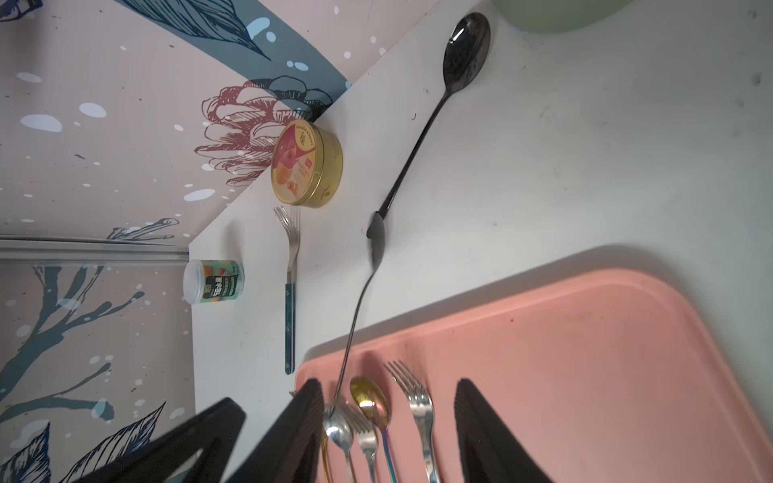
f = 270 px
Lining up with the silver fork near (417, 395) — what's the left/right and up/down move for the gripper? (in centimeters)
2.7 cm right, then 14.5 cm down.

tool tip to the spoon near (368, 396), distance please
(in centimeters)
Roughly 19.0 cm.

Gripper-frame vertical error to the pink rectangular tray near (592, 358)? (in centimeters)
5.6 cm down.

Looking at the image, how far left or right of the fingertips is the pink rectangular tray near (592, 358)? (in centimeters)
13.3 cm right.

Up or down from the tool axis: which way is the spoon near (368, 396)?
Down.

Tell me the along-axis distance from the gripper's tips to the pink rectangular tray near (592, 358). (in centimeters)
Roughly 6.5 cm.

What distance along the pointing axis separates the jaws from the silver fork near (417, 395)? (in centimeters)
Roughly 10.3 cm.

